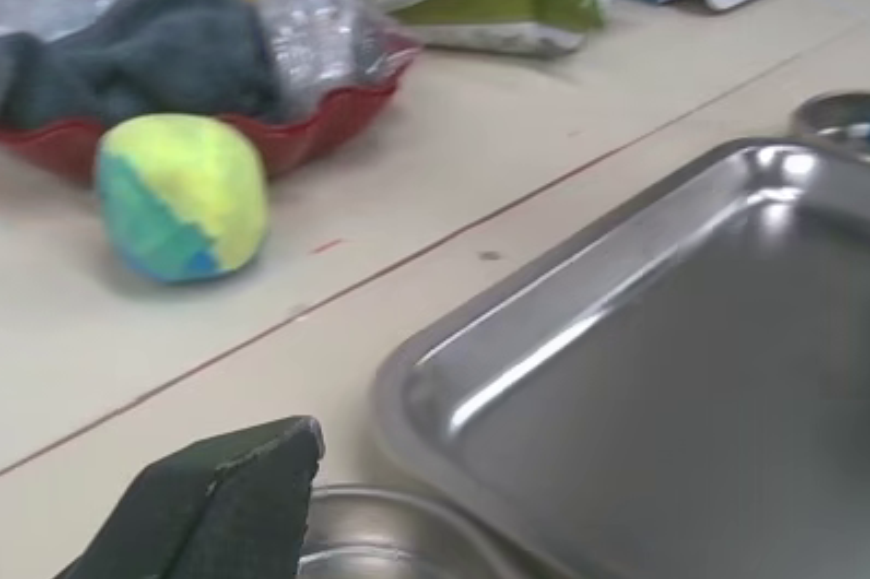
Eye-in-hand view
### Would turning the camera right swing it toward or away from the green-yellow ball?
Away from.

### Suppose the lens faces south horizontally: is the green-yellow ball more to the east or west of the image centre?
East.

